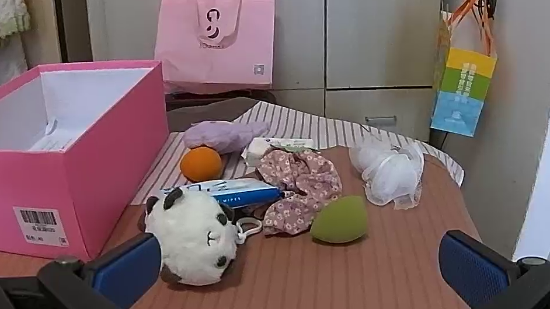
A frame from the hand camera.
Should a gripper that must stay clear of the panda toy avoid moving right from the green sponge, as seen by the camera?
No

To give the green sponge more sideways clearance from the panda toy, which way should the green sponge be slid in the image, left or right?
Right

